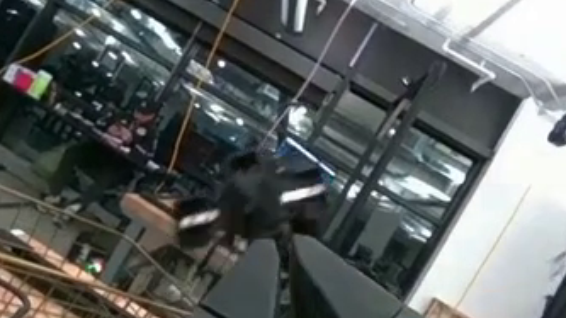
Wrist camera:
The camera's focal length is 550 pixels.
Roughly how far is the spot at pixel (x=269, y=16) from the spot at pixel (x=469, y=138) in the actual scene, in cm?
229.7

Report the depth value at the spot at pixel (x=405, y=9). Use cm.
512.5

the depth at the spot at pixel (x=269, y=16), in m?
5.166

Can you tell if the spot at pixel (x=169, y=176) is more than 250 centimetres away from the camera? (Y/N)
Y

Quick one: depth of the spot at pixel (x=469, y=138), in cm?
556.8

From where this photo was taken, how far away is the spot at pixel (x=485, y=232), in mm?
5534

